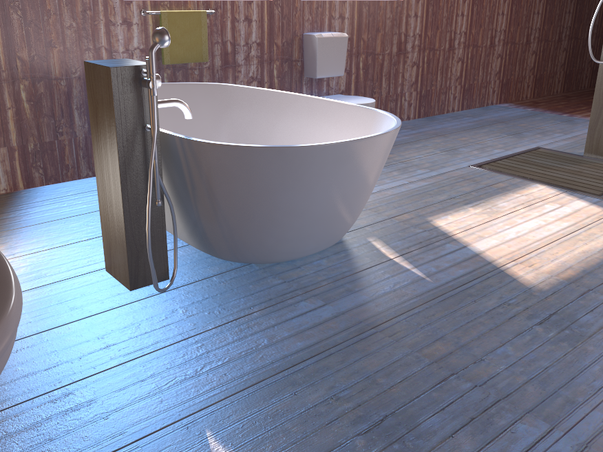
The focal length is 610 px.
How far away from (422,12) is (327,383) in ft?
15.8

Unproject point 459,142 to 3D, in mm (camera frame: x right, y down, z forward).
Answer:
(1385, -731, 5358)

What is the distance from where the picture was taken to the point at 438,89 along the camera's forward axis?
6.44m

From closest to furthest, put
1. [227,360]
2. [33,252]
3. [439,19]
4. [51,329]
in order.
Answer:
[227,360] → [51,329] → [33,252] → [439,19]

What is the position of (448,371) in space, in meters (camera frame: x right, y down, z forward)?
(0.51, 0.50, 2.13)

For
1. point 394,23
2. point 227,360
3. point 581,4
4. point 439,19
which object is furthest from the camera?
point 581,4

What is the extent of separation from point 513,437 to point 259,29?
3804 millimetres

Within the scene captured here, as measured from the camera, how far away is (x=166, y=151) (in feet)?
8.81

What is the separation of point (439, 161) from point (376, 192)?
1.01 metres

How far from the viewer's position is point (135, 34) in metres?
4.15

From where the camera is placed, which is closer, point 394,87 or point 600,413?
point 600,413

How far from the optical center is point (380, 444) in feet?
5.85

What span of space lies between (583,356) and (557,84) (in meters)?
6.65

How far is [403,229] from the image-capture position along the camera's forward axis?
3.39 metres

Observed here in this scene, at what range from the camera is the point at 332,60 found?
5.14 meters

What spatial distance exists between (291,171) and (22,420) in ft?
4.29

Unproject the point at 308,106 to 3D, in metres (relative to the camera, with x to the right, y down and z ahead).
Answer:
(0.04, -0.71, 3.58)

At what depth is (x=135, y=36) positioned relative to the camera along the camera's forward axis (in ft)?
13.6

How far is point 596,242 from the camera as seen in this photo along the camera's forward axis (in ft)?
10.7

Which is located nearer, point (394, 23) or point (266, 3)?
point (266, 3)

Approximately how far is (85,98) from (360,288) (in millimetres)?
2458

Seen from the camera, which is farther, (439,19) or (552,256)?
(439,19)

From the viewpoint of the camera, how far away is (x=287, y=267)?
2.90 m
